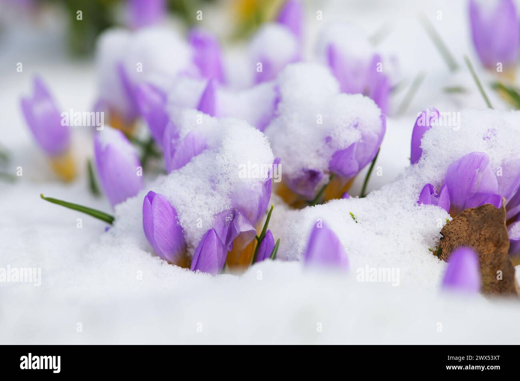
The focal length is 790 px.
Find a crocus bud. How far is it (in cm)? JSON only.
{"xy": [49, 129], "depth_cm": 46.6}
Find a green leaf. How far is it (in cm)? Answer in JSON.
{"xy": [81, 209], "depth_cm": 35.9}
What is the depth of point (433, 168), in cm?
33.2
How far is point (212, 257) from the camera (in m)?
0.325
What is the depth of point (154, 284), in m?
0.321
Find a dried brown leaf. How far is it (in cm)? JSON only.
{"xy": [485, 244], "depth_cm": 31.4}
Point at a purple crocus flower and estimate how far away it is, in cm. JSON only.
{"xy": [117, 166], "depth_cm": 37.1}
